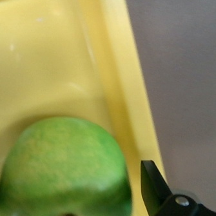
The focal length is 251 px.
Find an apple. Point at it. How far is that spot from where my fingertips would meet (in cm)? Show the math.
Where the fingertips would meet: at (67, 166), depth ~ 16.4 cm
Apple: at (64, 172), depth ~ 12.1 cm
Ahead = object depth - fingertip depth = 12.1 - 16.4 = -4.3 cm
Right of the fingertips ~ 0.1 cm
Down from the fingertips ~ -1.2 cm
Straight-line distance = sqrt(ahead**2 + right**2 + down**2) = sqrt((-4.3)**2 + 0.1**2 + (-1.2)**2) = 4.5 cm
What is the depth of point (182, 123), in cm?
19.8
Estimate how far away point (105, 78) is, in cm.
17.0
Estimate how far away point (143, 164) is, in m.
0.14
